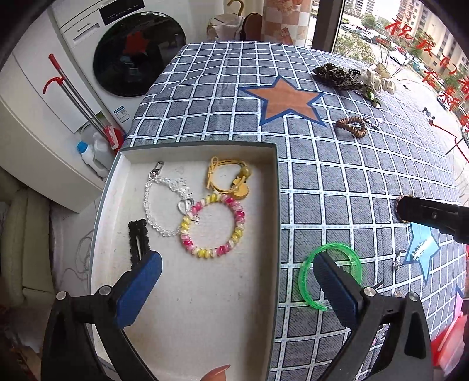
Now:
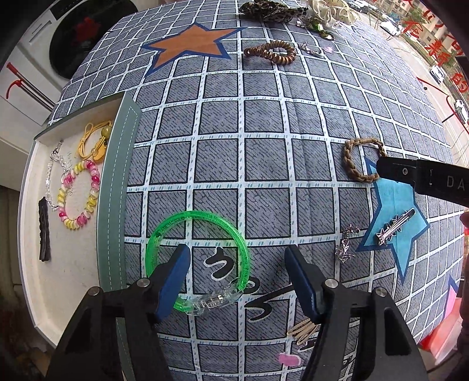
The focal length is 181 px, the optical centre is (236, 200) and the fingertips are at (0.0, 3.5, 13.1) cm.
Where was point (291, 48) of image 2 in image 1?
[362, 123]
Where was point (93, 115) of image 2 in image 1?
[221, 150]
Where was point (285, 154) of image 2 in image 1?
[369, 207]
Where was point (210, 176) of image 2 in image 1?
[335, 220]
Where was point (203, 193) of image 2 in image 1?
[332, 231]
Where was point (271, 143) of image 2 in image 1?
[362, 200]
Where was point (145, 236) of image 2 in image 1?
[292, 262]
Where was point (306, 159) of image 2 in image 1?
[379, 210]
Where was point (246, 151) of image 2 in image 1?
[351, 205]
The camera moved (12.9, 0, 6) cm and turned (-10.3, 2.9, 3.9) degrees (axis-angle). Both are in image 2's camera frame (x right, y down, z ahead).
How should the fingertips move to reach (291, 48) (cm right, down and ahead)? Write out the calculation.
Same point in image 1: (362, 123)
Lens distortion: too large to triangulate
Depth ~ 15.3 cm
Right of the camera ~ 6.6 cm
Down from the camera ~ -18.2 cm
Offset = (right, down, depth) - fingertips = (6.6, -18.2, 15.3) - (0.0, 3.5, 13.1) = (6.6, -21.7, 2.2) cm
Would the fingertips close on that exact spot? no
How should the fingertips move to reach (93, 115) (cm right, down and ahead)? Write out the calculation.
Same point in image 1: (221, 150)
Lens distortion: too large to triangulate
Depth ~ 13.5 cm
Right of the camera ~ -15.7 cm
Down from the camera ~ -9.3 cm
Offset = (right, down, depth) - fingertips = (-15.7, -9.3, 13.5) - (0.0, 3.5, 13.1) = (-15.7, -12.8, 0.4) cm
Would the fingertips close on that exact spot? no
